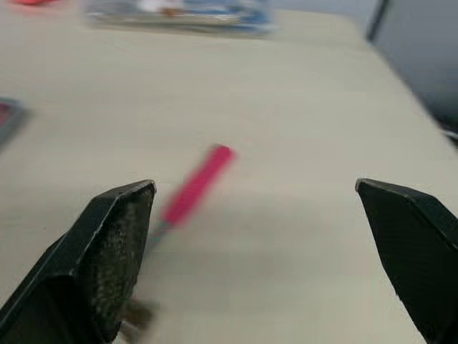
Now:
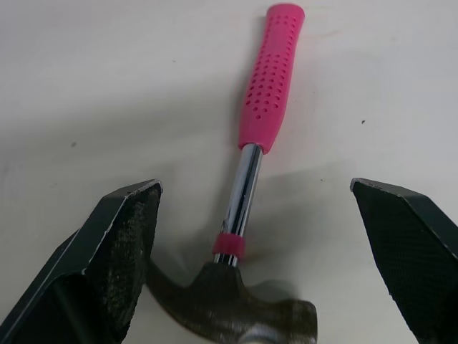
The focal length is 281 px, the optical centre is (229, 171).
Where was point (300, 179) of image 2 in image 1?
[210, 252]
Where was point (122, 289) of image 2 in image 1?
on the gripper
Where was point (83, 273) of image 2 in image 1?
on the gripper
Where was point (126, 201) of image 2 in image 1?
on the gripper
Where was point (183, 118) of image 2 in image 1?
[160, 198]
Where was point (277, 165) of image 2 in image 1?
[200, 240]
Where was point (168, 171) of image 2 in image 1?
hidden
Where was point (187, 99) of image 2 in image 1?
[167, 188]
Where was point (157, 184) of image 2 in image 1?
on the gripper
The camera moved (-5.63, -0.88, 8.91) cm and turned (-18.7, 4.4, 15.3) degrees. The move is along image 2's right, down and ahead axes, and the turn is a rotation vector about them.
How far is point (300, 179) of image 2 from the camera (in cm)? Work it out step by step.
Match in image 1: (210, 252)
Lens distortion: small
With the camera's turn undone = (210, 252) rotated by (18.7, -4.4, -15.3) degrees = (199, 164)
Disparity in x = 199 - 300 = -101 px
Pixels from centre = 199 - 229 = -30 px
Depth = (focal length * move right - pixels from centre * move ahead) / disparity = (281 * (-5.63) - (-30) * 8.91) / (-101) = (-1582.03 - (-267.3)) / (-101) = -1314.73 / (-101) = 13.0 cm
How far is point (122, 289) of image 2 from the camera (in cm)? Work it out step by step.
Match in image 1: it moves with the camera, so can't triangulate
Depth by eye ≈ 6.7 cm
